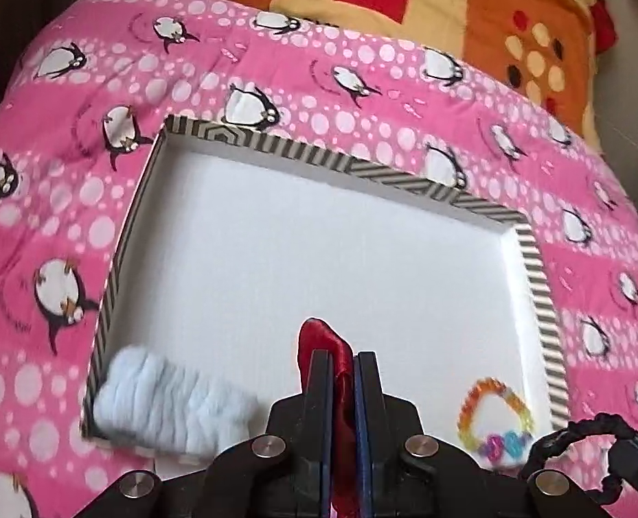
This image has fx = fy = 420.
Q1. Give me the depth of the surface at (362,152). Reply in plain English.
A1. I'd say 37.4 cm.

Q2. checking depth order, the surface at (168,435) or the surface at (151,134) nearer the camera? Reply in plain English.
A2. It's the surface at (168,435).

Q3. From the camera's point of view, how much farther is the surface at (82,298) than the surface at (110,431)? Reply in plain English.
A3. The surface at (82,298) is 5.9 cm farther back.

